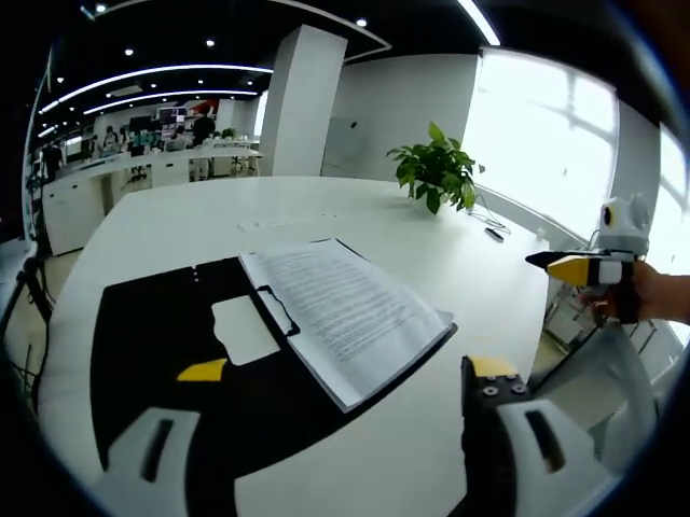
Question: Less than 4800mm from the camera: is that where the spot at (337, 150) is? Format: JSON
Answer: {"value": true}

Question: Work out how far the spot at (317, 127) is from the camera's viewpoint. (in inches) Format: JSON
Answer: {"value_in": 103}

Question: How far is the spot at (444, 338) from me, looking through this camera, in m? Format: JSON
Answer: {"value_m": 0.29}

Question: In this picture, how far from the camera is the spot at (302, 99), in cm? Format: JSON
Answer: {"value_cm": 226}

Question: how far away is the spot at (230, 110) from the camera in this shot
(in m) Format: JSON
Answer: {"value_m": 4.94}

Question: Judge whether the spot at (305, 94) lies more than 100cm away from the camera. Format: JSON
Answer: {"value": true}

